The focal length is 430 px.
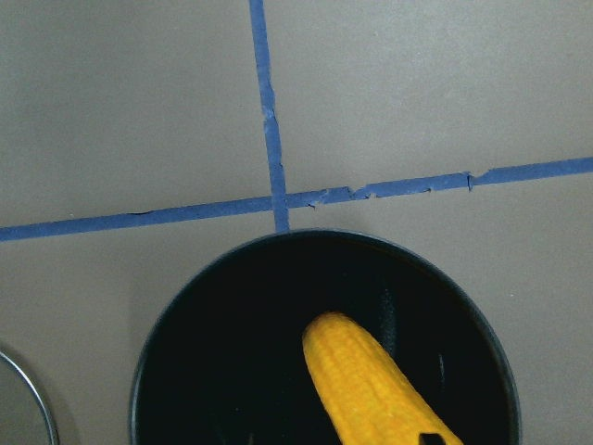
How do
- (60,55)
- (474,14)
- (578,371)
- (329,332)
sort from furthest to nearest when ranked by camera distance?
(60,55)
(474,14)
(578,371)
(329,332)

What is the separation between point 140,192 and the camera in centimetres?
30.0

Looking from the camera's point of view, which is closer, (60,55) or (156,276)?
(156,276)

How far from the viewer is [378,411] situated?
0.184m

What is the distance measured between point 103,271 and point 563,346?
30.7 cm

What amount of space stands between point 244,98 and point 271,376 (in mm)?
189

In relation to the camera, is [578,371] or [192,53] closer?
[578,371]

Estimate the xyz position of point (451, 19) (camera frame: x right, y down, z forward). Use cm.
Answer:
(10.6, -13.9, 29.6)

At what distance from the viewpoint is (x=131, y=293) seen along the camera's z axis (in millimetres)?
293

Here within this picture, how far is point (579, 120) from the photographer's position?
0.926ft

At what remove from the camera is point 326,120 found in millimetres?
295

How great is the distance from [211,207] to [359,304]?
0.391 ft

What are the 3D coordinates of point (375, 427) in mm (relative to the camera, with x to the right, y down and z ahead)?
(33, 86, 178)

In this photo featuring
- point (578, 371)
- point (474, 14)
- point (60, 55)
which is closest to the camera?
point (578, 371)

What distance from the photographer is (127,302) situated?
0.293 metres

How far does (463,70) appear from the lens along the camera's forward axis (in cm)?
29.1

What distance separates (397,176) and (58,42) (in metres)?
0.267

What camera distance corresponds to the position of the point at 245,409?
0.894ft

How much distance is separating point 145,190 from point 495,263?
0.241 metres

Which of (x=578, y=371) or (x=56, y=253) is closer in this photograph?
(x=578, y=371)

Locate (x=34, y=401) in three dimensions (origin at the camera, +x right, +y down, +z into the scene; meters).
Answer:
(-0.179, 0.123, 0.290)

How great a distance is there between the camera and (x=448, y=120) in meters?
0.289

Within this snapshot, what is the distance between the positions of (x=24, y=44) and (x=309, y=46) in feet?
0.701
